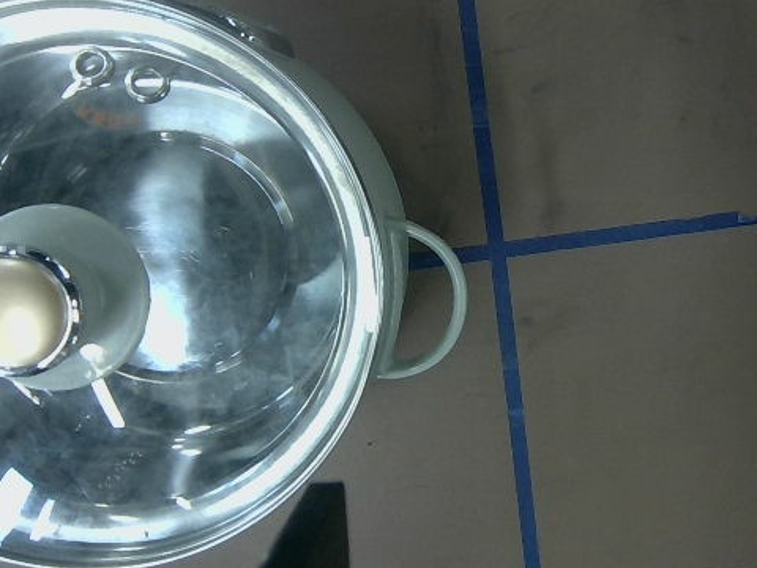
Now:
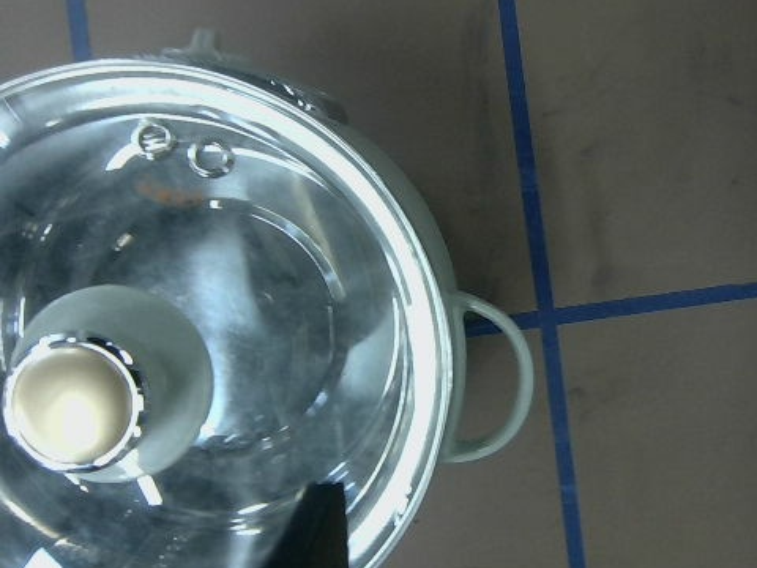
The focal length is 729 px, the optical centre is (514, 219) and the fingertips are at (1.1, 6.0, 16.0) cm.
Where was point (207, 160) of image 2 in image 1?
[143, 85]
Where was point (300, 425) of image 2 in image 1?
[252, 350]
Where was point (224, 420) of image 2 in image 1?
[178, 344]
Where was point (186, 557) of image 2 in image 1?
[134, 471]
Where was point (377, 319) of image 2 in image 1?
[318, 244]
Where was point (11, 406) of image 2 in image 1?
out of view
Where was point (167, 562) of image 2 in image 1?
[116, 474]
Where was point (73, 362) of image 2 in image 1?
[13, 273]
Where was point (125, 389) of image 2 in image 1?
[62, 300]
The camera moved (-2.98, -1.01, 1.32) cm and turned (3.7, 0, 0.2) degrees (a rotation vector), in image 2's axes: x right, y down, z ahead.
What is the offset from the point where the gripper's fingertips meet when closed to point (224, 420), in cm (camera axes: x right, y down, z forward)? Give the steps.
Same point in image 1: (178, 344)
Lens distortion: small
Without the rotation = (178, 344) rotated by (-3.7, 0, -0.2) degrees = (174, 394)
Disparity in x = 174 - 224 = -50 px
Pixels from centre = 174 - 514 = -340 px
Depth = (focal length * move right - pixels from centre * move ahead) / disparity = (729 * (-2.98) - (-340) * 1.32) / (-50) = (-2172.42 - (-448.8)) / (-50) = -1723.62 / (-50) = 34.5 cm
Right of the camera = (x - centre x) * depth / focal length = (224 - 514) * 34.5 / 729 = -13.7 cm
Down from the camera = (y - centre y) * depth / focal length = (420 - 219) * 34.5 / 729 = 9.5 cm
From the fingertips = (right, down, depth) - fingertips = (-13.7, 9.5, 34.5) - (1.1, 6.0, 16.0) = (-14.8, 3.5, 18.5) cm
Would closing now pinch that exact spot? no
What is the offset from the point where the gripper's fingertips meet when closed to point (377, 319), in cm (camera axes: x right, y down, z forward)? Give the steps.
Same point in image 1: (318, 244)
Lens distortion: small
Without the rotation = (318, 244) rotated by (-3.7, 0, -0.2) degrees = (317, 292)
Disparity in x = 317 - 377 = -60 px
Pixels from centre = 317 - 514 = -197 px
Depth = (focal length * move right - pixels from centre * move ahead) / disparity = (729 * (-2.98) - (-197) * 1.32) / (-60) = (-2172.42 - (-260.04)) / (-60) = -1912.38 / (-60) = 31.9 cm
Right of the camera = (x - centre x) * depth / focal length = (377 - 514) * 31.9 / 729 = -6.0 cm
Down from the camera = (y - centre y) * depth / focal length = (319 - 219) * 31.9 / 729 = 4.4 cm
From the fingertips = (right, down, depth) - fingertips = (-6.0, 4.4, 31.9) - (1.1, 6.0, 16.0) = (-7.1, -1.6, 15.9) cm
Would closing now pinch that exact spot? no
